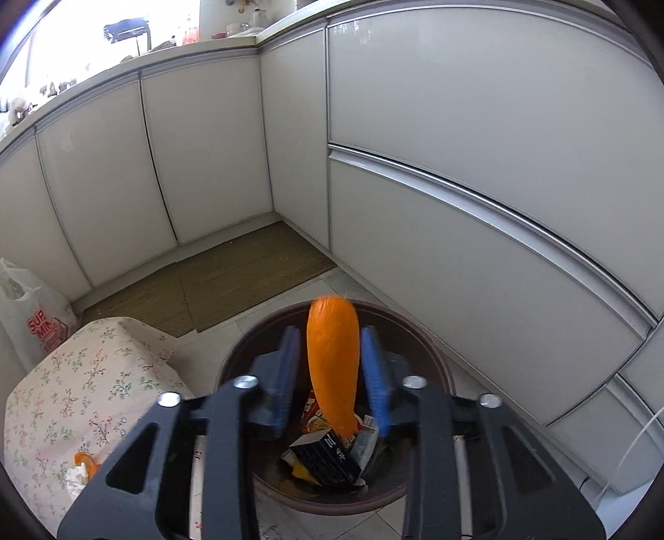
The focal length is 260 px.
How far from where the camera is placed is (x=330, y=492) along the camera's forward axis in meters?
0.294

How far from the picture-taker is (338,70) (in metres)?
0.417

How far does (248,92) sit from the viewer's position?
680 millimetres

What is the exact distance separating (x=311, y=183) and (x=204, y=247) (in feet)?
1.705

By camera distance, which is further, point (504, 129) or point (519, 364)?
point (519, 364)

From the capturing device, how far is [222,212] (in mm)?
880

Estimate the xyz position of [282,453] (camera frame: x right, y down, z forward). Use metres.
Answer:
(-0.084, 0.307, 0.346)

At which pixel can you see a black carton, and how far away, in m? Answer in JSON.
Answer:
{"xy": [324, 457], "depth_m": 0.309}

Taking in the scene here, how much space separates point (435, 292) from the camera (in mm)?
473

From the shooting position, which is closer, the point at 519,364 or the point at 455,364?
the point at 519,364

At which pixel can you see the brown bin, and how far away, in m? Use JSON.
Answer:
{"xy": [434, 365], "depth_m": 0.264}

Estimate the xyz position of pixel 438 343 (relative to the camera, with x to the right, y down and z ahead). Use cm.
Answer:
(23.7, 16.0, 51.9)

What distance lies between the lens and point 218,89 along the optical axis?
24.24 inches

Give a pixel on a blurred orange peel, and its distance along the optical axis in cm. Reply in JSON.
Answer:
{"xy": [334, 365], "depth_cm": 11.0}

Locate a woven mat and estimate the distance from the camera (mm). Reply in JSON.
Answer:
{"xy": [232, 274], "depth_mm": 828}

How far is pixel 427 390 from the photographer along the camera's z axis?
0.243 feet

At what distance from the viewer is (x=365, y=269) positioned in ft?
2.120

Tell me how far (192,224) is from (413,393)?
3.093ft

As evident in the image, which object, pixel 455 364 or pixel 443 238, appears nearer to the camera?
pixel 443 238

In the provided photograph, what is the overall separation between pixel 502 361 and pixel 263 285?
682 mm

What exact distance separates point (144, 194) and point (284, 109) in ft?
1.722
